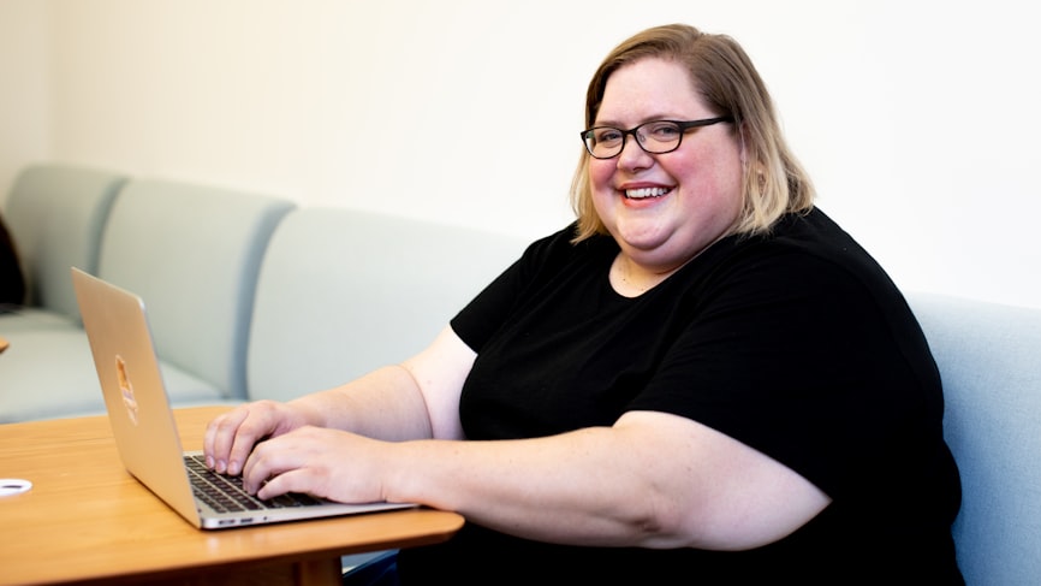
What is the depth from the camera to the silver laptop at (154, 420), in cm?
118.9
